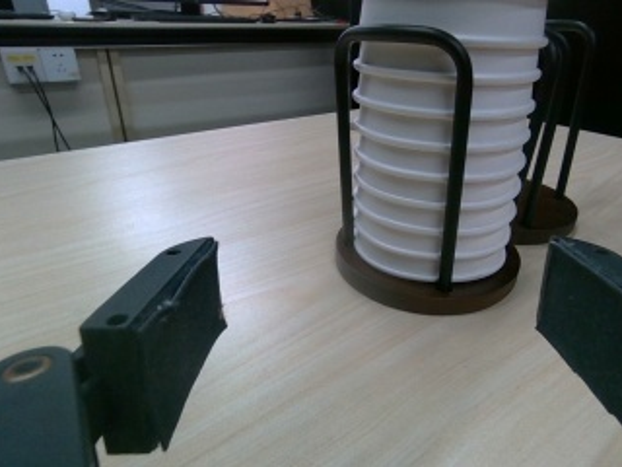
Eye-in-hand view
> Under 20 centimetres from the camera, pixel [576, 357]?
yep
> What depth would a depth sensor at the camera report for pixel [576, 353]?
7.5 centimetres
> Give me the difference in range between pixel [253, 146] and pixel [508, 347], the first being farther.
27.9 centimetres
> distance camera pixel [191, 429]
15.4 centimetres
